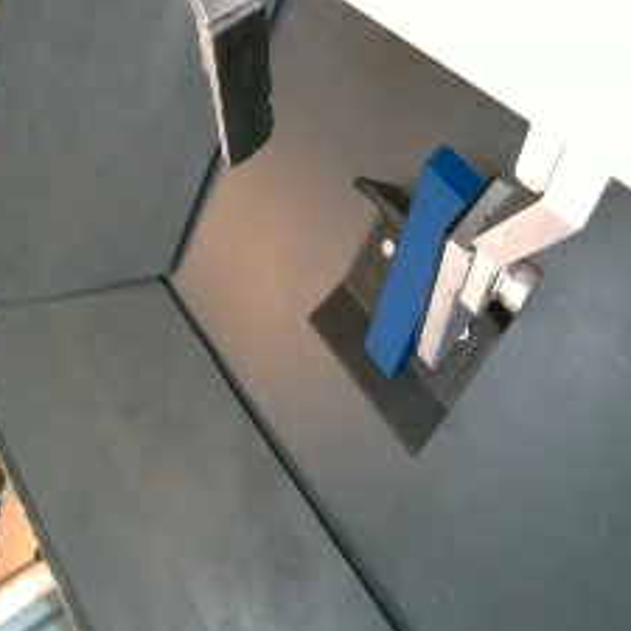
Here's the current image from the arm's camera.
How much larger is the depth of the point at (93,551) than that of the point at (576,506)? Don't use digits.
nine centimetres

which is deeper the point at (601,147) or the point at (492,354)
the point at (492,354)

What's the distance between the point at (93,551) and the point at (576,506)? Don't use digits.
forty-one centimetres

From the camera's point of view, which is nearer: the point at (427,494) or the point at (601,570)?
the point at (601,570)

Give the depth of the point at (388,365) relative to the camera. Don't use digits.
thirty-four centimetres

